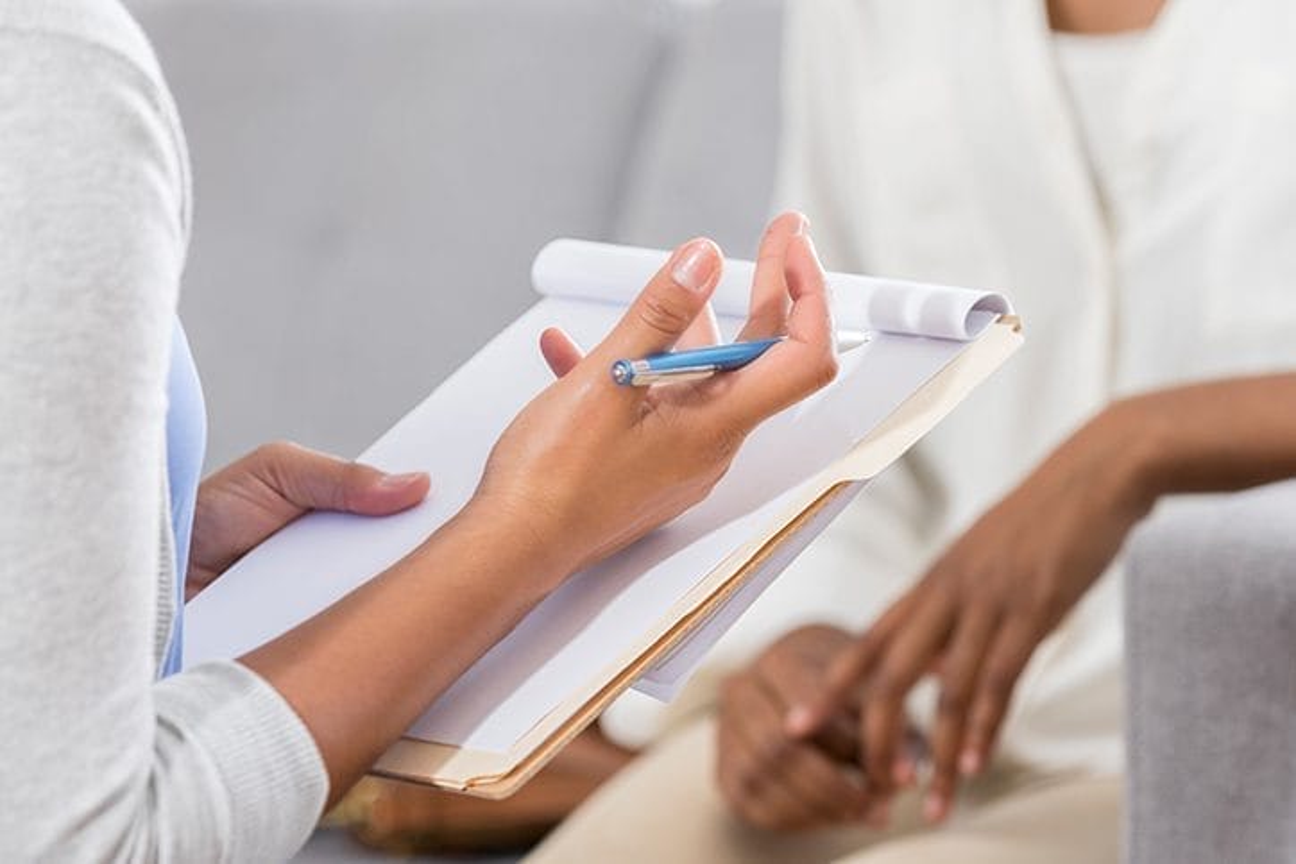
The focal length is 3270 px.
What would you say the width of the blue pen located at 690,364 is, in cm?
1.1
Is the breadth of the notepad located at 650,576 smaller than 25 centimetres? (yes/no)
Yes.
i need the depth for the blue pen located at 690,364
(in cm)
122.2
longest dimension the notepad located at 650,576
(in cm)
35.2
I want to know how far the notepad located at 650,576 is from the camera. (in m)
1.257
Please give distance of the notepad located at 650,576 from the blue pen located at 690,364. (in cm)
9.0
